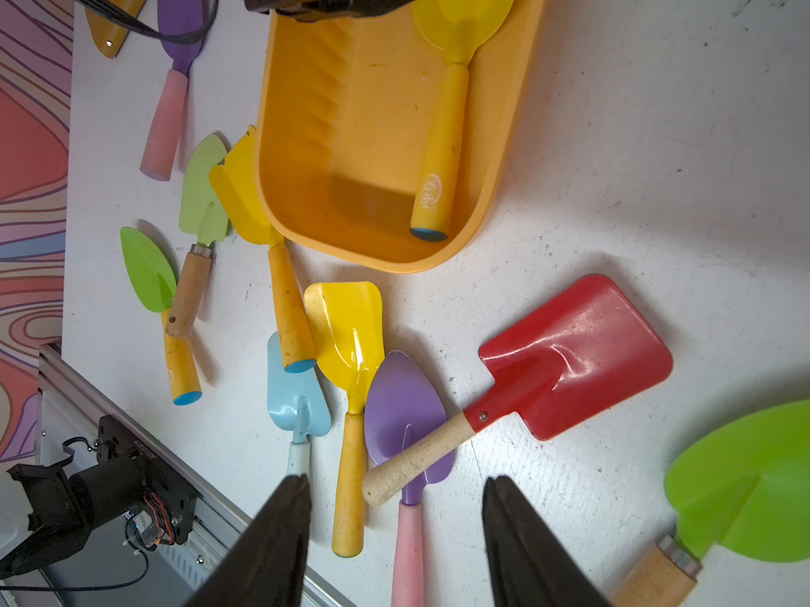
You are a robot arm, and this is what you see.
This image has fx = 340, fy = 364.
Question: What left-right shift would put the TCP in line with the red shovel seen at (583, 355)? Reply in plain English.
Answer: The off-center distance of the red shovel seen at (583, 355) from the gripper centerline is 10.6 centimeters right.

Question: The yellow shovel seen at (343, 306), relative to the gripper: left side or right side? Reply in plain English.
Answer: Horizontally, the yellow shovel seen at (343, 306) is offset from the gripper to the left.

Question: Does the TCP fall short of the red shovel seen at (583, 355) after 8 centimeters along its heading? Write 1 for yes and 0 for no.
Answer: 1

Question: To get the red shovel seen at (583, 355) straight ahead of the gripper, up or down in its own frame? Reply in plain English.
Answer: For pointing at the red shovel seen at (583, 355), the required vertical shift in the end effector's frame is down.

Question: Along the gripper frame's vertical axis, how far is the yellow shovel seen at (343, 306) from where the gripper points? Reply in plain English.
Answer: For the arm to point straight at the yellow shovel seen at (343, 306), its up/down shift in the gripper's frame is 3.5 centimeters down.

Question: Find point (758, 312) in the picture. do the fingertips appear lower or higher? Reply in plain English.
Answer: In the picture, the fingertips appear lower than point (758, 312).

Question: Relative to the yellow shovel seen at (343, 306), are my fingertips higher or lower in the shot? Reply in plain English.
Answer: In the shot, the fingertips appear lower than the yellow shovel seen at (343, 306).

